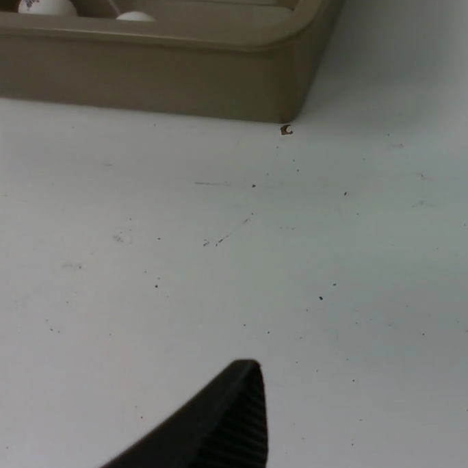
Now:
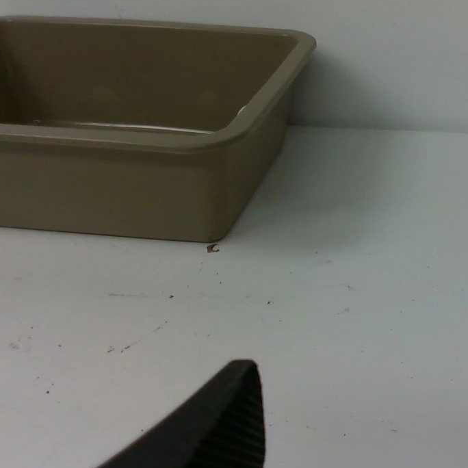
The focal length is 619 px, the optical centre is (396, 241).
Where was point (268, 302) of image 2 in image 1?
[344, 192]
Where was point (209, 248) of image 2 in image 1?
[283, 130]
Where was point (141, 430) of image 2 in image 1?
[242, 325]
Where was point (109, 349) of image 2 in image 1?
[204, 243]
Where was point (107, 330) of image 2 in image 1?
[198, 222]
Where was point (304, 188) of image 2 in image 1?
[371, 52]
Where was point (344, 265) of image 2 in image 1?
[416, 149]
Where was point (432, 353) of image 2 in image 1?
out of view
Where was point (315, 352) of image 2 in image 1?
[391, 249]
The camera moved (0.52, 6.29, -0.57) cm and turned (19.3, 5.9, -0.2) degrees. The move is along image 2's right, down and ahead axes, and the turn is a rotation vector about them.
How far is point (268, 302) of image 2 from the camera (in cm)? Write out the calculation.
Same point in image 1: (344, 192)
Lens distortion: small
With the camera's turn undone = (344, 192) rotated by (-19.3, -5.9, 0.2) degrees = (276, 405)
Parallax in y = 405 - 302 = 103 px
Pixels from centre = 405 - 241 = 164 px
Depth = (focal length * move down - pixels from centre * move ahead) / parallax = (619 * 6.29 - 164 * (-0.57)) / 103 = (3893.51 - (-93.48)) / 103 = 3986.99 / 103 = 38.7 cm
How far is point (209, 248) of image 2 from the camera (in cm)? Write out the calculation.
Same point in image 1: (283, 130)
Lens distortion: small
With the camera's turn undone = (283, 130) rotated by (-19.3, -5.9, 0.2) degrees = (216, 340)
Parallax in y = 340 - 248 = 92 px
Pixels from centre = 340 - 241 = 99 px
Depth = (focal length * move down - pixels from centre * move ahead) / parallax = (619 * 6.29 - 99 * (-0.57)) / 92 = (3893.51 - (-56.43)) / 92 = 3949.94 / 92 = 42.9 cm
